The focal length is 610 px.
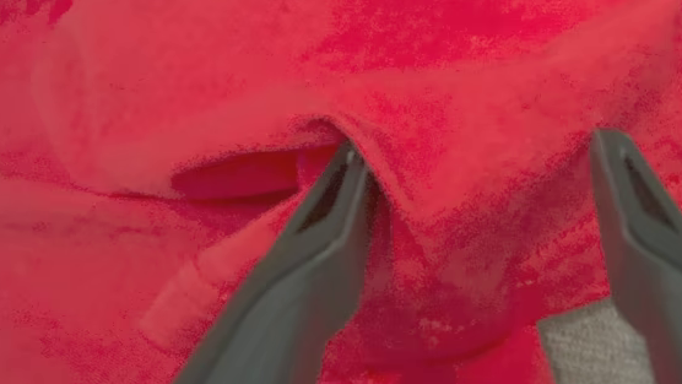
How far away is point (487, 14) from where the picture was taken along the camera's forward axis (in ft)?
0.471

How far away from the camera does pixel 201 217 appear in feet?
0.536

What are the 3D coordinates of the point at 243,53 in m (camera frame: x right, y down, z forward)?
(-0.025, -0.035, 0.158)

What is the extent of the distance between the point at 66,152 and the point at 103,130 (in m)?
0.015

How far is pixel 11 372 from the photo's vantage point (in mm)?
180

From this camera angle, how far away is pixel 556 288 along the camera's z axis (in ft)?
0.419

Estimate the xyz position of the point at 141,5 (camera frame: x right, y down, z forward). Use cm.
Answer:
(-5.3, -5.1, 16.9)

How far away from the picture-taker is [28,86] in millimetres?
196

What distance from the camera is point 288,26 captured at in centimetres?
15.7

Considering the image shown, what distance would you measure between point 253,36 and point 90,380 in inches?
3.75

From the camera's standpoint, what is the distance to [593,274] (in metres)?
0.125

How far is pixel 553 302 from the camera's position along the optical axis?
5.09 inches

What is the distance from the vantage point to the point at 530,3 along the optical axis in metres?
0.140

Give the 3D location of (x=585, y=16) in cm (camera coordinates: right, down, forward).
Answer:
(5.8, -4.1, 13.3)

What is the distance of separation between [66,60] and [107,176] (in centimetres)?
3.8
